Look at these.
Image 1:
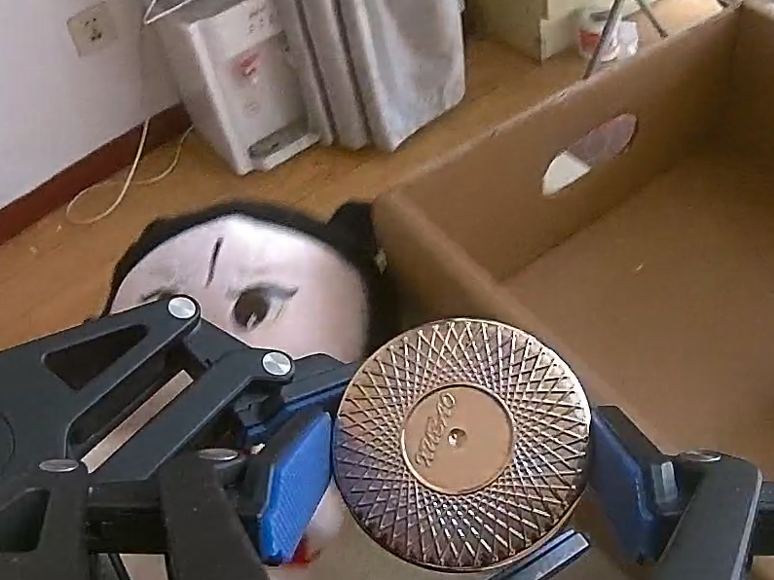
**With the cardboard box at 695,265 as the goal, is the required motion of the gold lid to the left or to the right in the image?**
Right

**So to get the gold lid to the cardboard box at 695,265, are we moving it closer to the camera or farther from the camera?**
Farther

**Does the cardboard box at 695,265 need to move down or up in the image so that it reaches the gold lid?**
Down

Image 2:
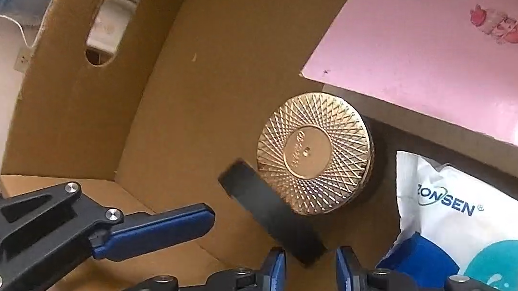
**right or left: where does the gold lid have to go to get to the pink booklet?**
Right

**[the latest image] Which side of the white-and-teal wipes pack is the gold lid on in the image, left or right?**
Left

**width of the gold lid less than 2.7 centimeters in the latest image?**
No

